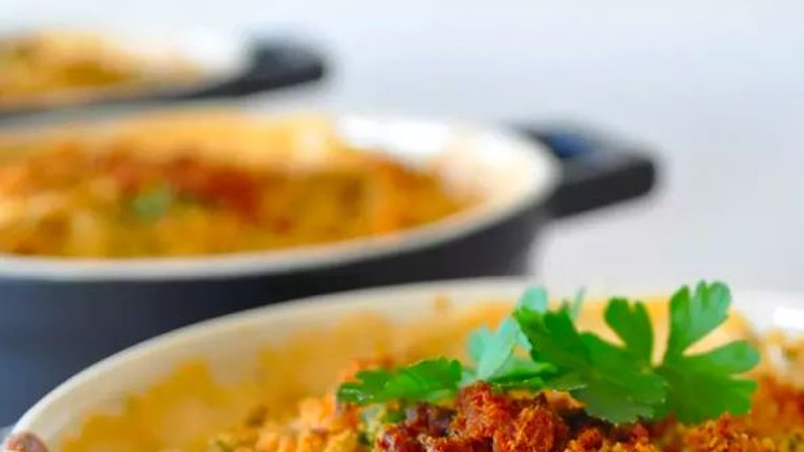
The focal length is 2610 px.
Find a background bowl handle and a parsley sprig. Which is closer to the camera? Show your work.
Background bowl handle: pixel (593, 168), depth: about 37.4 cm
Parsley sprig: pixel (589, 359), depth: about 26.9 cm
Comparison: 26.9 < 37.4
Closer: parsley sprig
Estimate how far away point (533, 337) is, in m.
0.268
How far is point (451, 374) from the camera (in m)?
0.268
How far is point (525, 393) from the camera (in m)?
0.270
